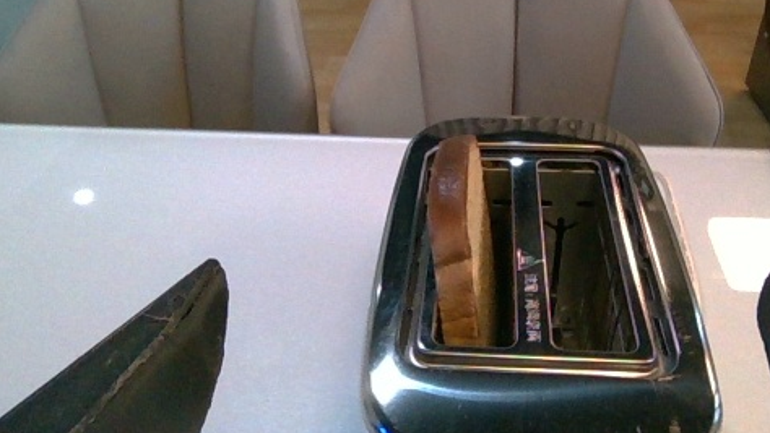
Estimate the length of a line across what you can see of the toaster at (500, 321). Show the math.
Physical span ≈ 14.9 cm
Edge pixels: (369, 321), (700, 321)
Apparent span = 700 − 369 = 331 px
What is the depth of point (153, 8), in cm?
95.4
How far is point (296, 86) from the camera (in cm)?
88.1
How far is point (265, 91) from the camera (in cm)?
91.8
